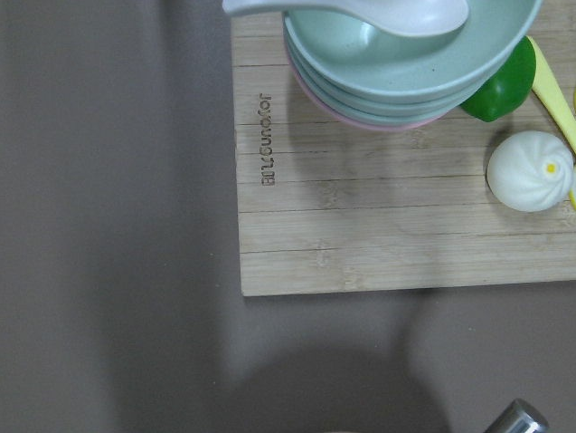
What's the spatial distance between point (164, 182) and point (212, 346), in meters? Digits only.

0.13

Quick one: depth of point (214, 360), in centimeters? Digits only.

33

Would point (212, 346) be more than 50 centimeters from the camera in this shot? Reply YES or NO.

NO

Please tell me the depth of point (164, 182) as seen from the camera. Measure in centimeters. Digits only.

33

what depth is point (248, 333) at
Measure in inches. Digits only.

13

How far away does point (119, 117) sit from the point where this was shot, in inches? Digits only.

13

